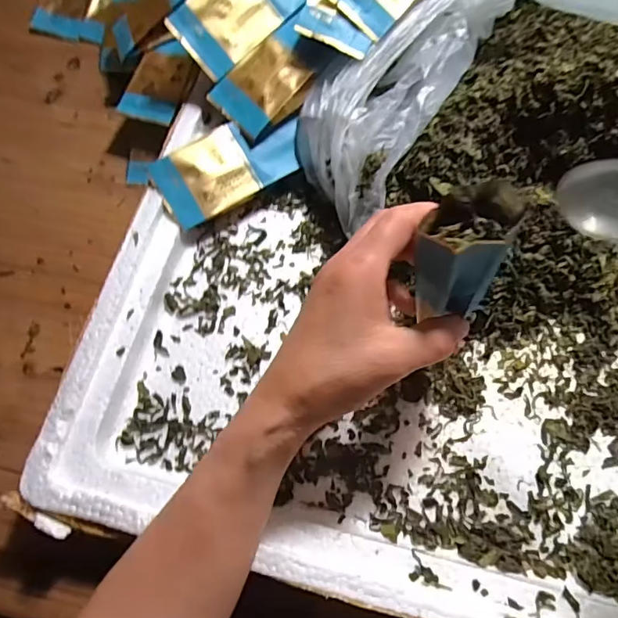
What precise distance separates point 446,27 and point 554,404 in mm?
286

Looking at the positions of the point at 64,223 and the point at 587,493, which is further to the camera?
the point at 64,223

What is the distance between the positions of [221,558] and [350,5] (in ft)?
1.188

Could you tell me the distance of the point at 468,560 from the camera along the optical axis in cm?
29.2

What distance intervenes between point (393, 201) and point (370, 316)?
0.456 ft

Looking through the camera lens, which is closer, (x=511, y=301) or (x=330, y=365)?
(x=330, y=365)

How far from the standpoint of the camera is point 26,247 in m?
0.423

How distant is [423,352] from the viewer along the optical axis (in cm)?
23.7

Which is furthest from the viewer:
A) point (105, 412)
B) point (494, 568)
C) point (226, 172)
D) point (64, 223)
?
point (64, 223)

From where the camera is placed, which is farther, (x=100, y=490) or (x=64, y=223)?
(x=64, y=223)

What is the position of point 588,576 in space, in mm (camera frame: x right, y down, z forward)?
(168, 160, 284)

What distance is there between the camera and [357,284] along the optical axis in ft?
0.787

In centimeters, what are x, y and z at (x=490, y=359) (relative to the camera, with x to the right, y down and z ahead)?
(13.0, 3.6, 34.1)

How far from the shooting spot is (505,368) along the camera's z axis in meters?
0.338

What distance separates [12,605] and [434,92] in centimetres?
45.6

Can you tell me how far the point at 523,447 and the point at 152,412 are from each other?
0.838ft

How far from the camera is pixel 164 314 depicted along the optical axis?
36.4cm

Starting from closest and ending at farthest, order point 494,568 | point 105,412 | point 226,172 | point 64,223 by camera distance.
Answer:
1. point 494,568
2. point 105,412
3. point 226,172
4. point 64,223

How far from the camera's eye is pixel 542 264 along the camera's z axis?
1.101 ft

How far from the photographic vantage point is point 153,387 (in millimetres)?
346

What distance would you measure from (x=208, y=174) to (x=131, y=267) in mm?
91

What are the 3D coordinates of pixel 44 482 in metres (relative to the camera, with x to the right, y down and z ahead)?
(-0.161, 0.106, 0.298)

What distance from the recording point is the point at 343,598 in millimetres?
267
